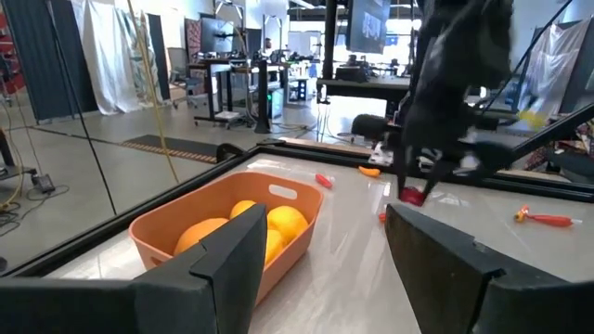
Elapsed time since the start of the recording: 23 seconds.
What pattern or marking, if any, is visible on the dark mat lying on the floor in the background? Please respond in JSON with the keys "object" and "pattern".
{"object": "dark floor mat", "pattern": "rows of small marks or ridges"}

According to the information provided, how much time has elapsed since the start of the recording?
23 seconds

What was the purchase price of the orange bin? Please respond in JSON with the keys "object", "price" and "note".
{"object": "orange bin", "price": null, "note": "The price cannot be determined from the photo."}

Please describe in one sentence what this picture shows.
The picture shows a light-coloured work surface in a large workshop or laboratory, with an orange bin holding rounded yellow and orange items, several small colourful objects, a blurred dark robotic arm, and dark gripper fingers in the foreground.

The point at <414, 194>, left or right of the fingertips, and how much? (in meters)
right 0.142 meters

